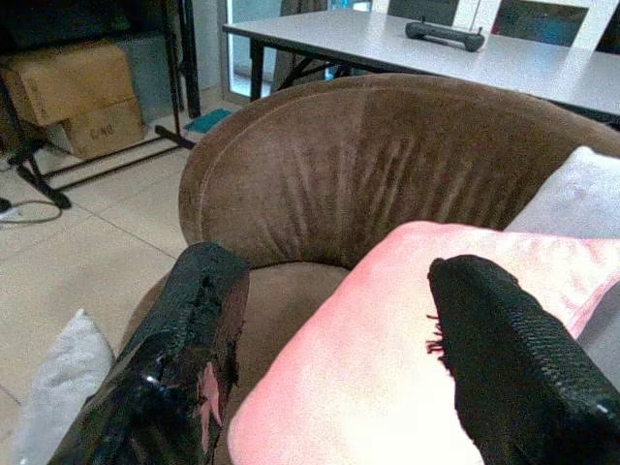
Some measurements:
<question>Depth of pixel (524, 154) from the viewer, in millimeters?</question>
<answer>About 591 millimeters.</answer>
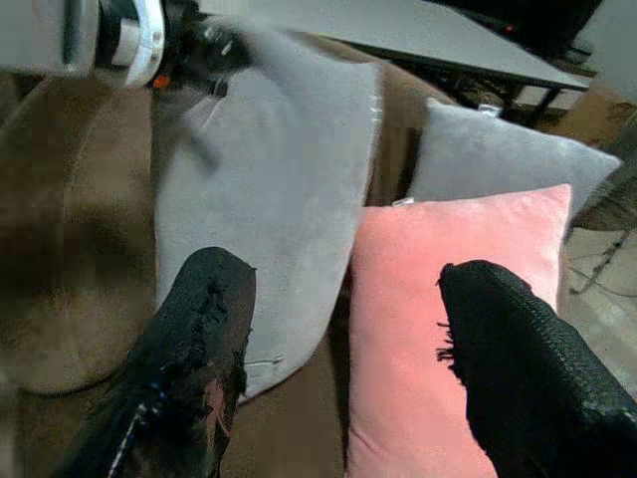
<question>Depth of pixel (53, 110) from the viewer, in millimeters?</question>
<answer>About 439 millimeters.</answer>
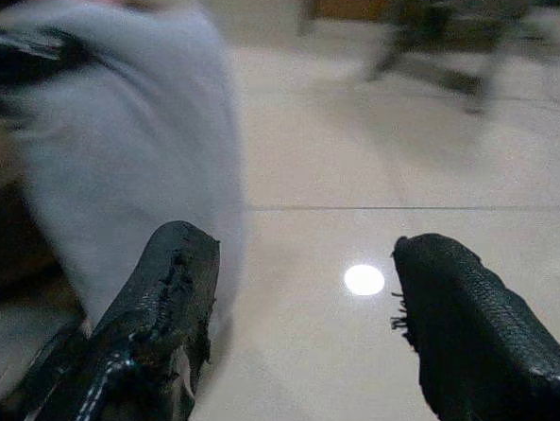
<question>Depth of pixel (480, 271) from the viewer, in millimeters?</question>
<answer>About 75 millimeters.</answer>
